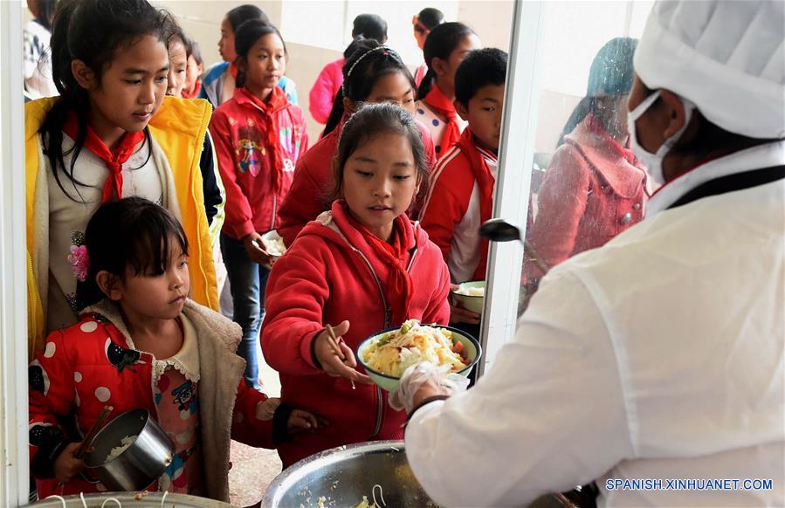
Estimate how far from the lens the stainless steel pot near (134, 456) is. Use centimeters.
191.9 cm
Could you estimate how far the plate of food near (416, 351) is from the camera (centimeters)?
193.6 cm
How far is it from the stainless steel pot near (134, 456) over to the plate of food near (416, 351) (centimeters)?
52.0 cm
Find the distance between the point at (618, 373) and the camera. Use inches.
57.0 in
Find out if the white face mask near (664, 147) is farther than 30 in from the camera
Yes
